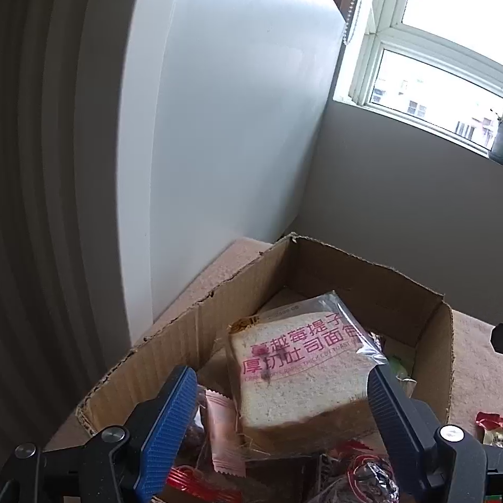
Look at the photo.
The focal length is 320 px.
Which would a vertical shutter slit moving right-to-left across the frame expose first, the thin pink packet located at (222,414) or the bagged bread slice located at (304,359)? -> the bagged bread slice
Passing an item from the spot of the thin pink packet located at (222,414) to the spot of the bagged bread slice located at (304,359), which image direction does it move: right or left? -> right
